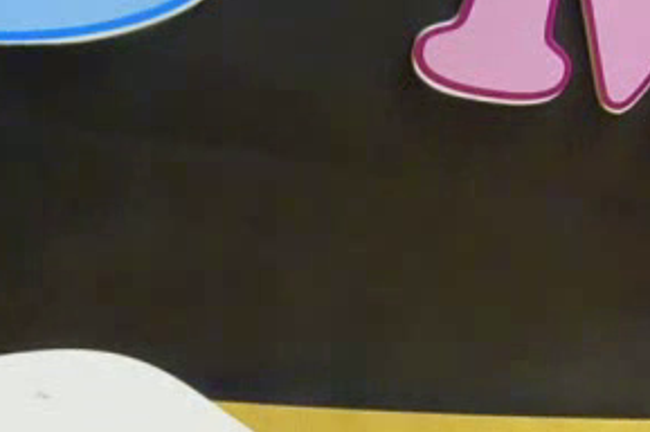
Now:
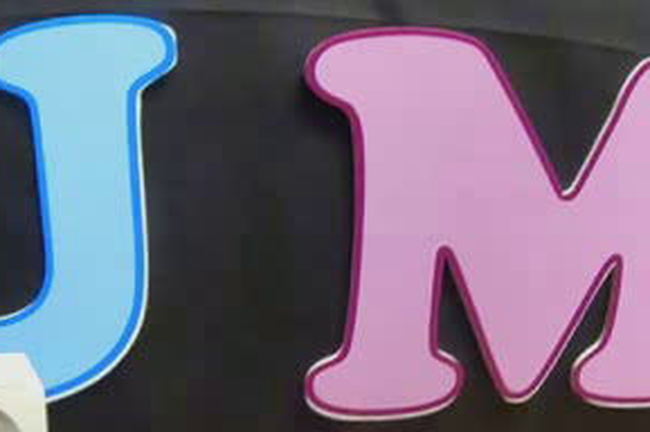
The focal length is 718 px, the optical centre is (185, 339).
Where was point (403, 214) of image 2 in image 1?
out of view
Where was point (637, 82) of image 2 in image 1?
out of view
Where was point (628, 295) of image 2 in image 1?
out of view
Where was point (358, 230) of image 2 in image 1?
out of view
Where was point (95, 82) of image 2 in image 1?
out of view
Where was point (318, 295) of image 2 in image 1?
out of view
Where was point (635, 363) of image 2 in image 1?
out of view
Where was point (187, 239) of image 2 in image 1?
out of view
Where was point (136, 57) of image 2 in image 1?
out of view
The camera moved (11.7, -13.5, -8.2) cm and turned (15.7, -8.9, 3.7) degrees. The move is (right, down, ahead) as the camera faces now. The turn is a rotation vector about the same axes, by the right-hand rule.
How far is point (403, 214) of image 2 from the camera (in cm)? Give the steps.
In image 1: out of view, so can't triangulate
Depth by eye ≈ 46.9 cm
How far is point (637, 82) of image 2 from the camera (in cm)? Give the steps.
In image 1: out of view, so can't triangulate
Depth by eye ≈ 41.6 cm
